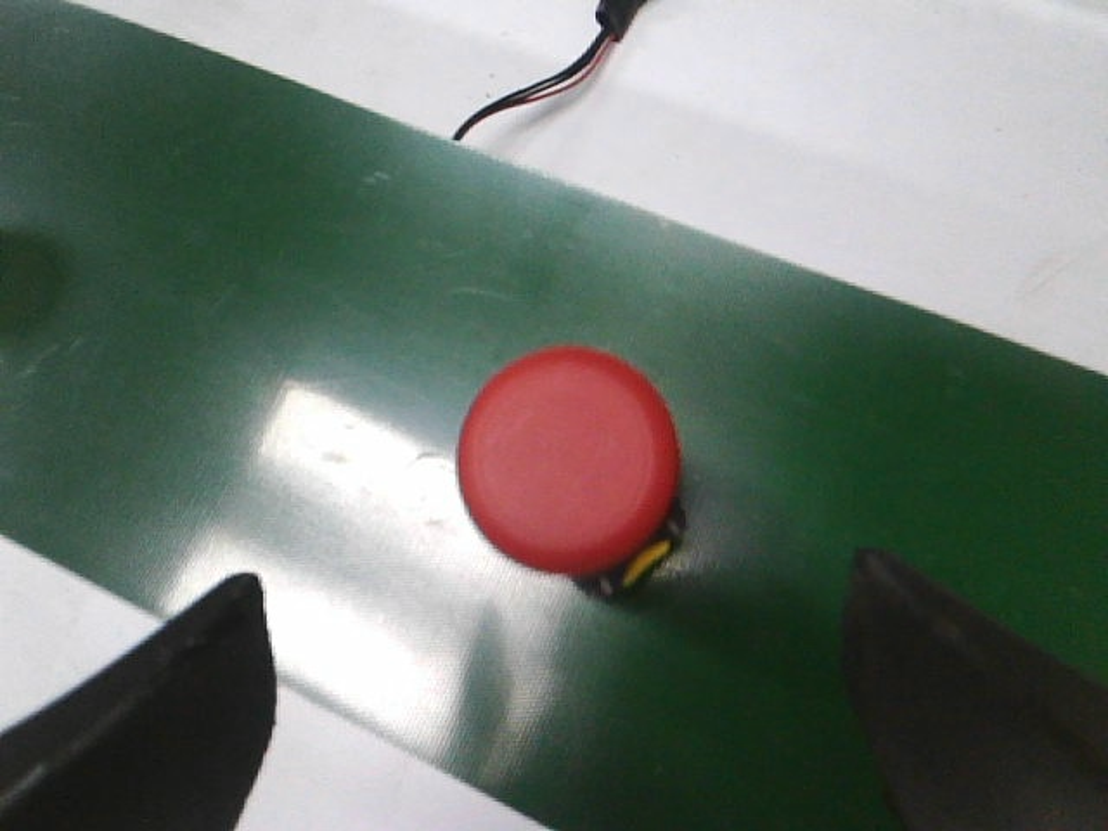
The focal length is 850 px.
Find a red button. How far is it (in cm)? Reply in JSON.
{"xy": [566, 449], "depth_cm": 12.1}
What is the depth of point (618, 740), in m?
0.199
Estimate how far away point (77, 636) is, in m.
0.291
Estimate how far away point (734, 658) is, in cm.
20.1
